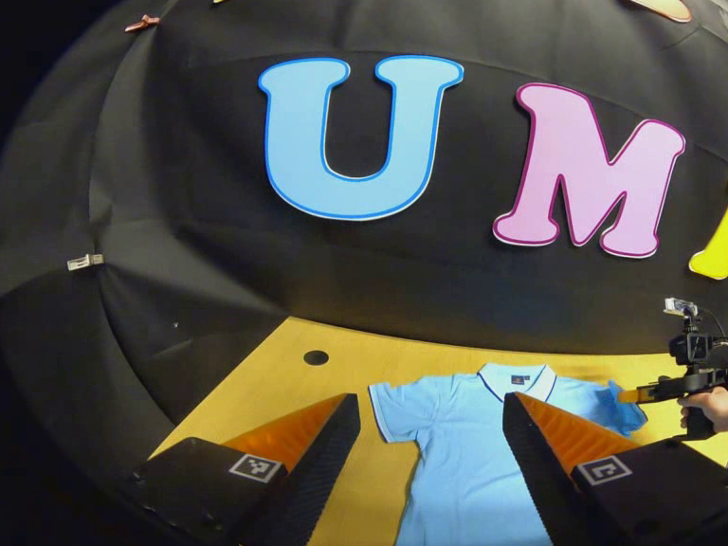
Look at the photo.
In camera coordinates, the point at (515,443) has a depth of 4.3 inches.
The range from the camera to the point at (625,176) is 13.8 inches.
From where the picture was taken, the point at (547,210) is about 16.6 inches away.
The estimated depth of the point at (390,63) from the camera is 14.1 inches.
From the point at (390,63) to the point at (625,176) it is 17.6 inches.
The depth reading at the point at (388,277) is 22.7 inches.
